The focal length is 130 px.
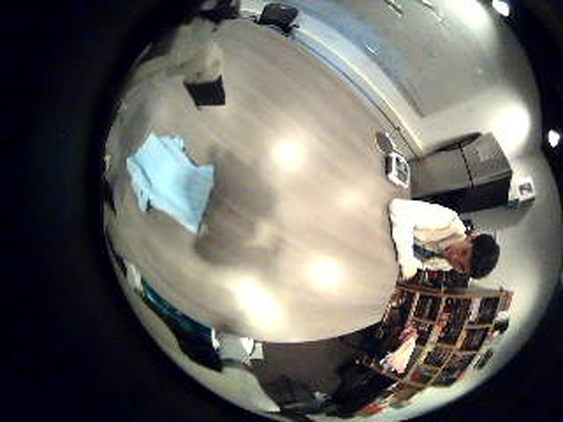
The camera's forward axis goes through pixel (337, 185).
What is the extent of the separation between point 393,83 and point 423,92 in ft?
1.32

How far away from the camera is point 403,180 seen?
26.55 inches

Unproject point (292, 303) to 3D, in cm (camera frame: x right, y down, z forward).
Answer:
(-11.9, 31.3, 26.5)

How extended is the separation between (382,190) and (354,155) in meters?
0.21

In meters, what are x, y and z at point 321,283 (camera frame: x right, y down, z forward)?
(-0.048, 0.285, 0.326)

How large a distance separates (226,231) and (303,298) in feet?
0.87

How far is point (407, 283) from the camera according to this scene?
1.52 m

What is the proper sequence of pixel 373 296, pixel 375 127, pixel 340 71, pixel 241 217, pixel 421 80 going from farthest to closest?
pixel 340 71 > pixel 421 80 > pixel 375 127 > pixel 373 296 > pixel 241 217

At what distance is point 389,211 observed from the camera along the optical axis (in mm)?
572

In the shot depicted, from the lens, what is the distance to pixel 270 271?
264 mm

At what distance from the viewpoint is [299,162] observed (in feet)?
1.27

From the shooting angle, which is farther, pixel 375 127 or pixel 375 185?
pixel 375 127

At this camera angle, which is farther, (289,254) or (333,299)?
(333,299)

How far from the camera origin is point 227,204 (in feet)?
0.81

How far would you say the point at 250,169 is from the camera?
0.977 feet

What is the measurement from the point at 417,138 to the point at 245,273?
2369 millimetres

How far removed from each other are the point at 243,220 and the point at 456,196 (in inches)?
78.71

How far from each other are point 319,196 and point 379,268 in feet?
1.27

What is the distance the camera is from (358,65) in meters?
1.31

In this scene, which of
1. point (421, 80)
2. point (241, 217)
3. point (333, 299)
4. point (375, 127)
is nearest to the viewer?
point (241, 217)

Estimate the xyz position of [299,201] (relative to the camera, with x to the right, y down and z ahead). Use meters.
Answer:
(-0.105, 0.043, 0.358)

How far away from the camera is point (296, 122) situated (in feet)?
1.35

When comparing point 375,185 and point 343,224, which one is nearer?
point 343,224
